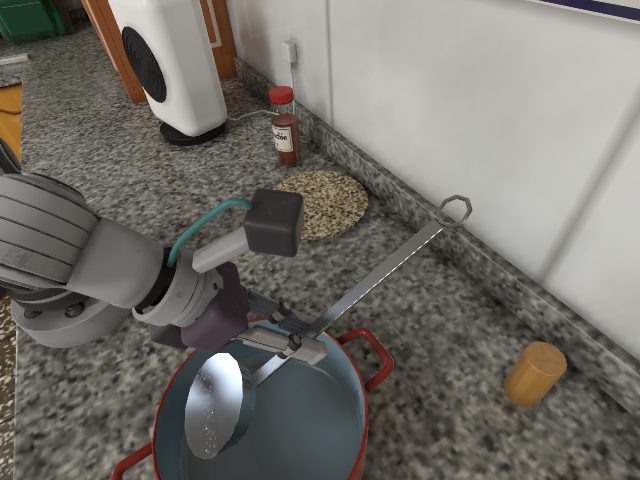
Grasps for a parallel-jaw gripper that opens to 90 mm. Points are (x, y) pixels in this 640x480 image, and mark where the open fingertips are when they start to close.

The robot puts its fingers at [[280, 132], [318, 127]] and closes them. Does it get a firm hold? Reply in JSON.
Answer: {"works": false, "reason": "finger_hits_object"}

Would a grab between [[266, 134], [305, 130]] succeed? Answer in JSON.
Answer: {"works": true}

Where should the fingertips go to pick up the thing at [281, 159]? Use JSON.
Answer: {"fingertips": [[268, 134], [303, 129]]}

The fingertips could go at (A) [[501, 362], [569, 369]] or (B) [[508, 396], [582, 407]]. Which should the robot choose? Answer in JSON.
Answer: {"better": "A", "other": "slips"}

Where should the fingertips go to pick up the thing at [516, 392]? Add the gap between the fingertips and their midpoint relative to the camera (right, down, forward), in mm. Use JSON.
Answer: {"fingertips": [[509, 352], [564, 391]], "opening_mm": 62, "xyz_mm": [239, 146, 412]}

